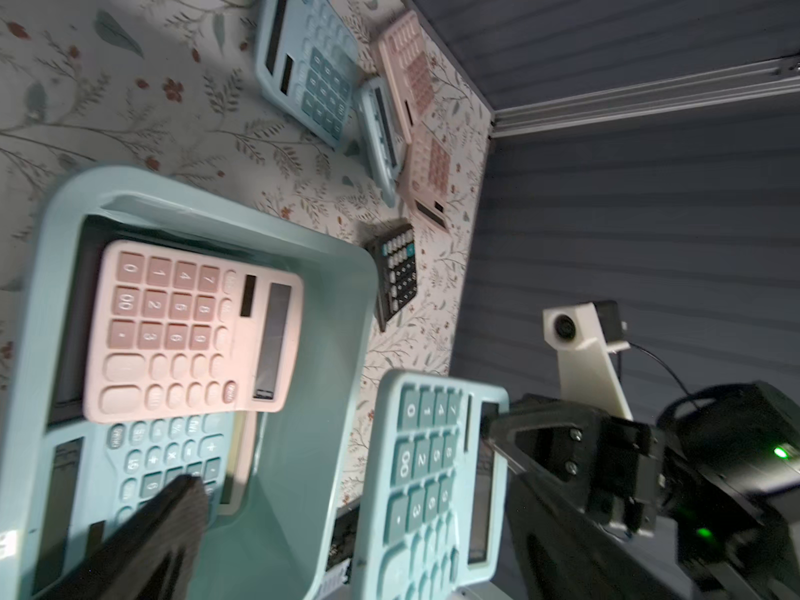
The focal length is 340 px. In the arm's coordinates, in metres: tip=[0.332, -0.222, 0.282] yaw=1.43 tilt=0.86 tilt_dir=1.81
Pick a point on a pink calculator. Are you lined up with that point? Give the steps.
Pink calculator: pixel (197, 319)
Going straight down, the gripper lands at: (132, 339)
Offset right in the picture ≈ 0.041 m
Offset up in the picture ≈ 0.007 m
Picture right, in the arm's axes = (cos(yaw), sin(yaw)) = (cos(1.43), sin(1.43)) = (0.140, 0.990)
Picture up, in the arm's axes = (-sin(yaw), cos(yaw)) = (-0.990, 0.140)
Move = offset right × picture right + offset up × picture up = 0.041 × (0.140, 0.990) + 0.007 × (-0.990, 0.140) = (-0.001, 0.042) m
New position = tip + move = (0.332, -0.222) + (-0.001, 0.042) = (0.331, -0.180) m
Length of the move = √((-0.001)² + 0.042²) = 0.042 m
Lined up (within 0.02 m)? 0.042 ≥ 0.02, so no
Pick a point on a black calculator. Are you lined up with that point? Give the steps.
Black calculator: pixel (393, 248)
Going straight down, the gripper lands at: (132, 339)
Offset right in the picture ≈ 0.348 m
Offset up in the picture ≈ 0.044 m
Picture right, in the arm's axes = (cos(yaw), sin(yaw)) = (cos(1.43), sin(1.43)) = (0.140, 0.990)
Picture up, in the arm's axes = (-sin(yaw), cos(yaw)) = (-0.990, 0.140)
Move = offset right × picture right + offset up × picture up = 0.348 × (0.140, 0.990) + 0.044 × (-0.990, 0.140) = (0.005, 0.351) m
New position = tip + move = (0.332, -0.222) + (0.005, 0.351) = (0.337, 0.129) m
Length of the move = √(0.005² + 0.351²) = 0.351 m
Lined up (within 0.02 m)? 0.351 ≥ 0.02, so no
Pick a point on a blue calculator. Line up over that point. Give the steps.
Blue calculator: pixel (380, 142)
Going straight down, the gripper lands at: (132, 339)
Offset right in the picture ≈ 0.240 m
Offset up in the picture ≈ 0.154 m
Picture right, in the arm's axes = (cos(yaw), sin(yaw)) = (cos(1.43), sin(1.43)) = (0.140, 0.990)
Picture up, in the arm's axes = (-sin(yaw), cos(yaw)) = (-0.990, 0.140)
Move = offset right × picture right + offset up × picture up = 0.240 × (0.140, 0.990) + 0.154 × (-0.990, 0.140) = (-0.119, 0.259) m
New position = tip + move = (0.332, -0.222) + (-0.119, 0.259) = (0.213, 0.037) m
Length of the move = √((-0.119)² + 0.259²) = 0.285 m
Lined up to begin with (within 0.02 m)? 0.285 ≥ 0.02, so no
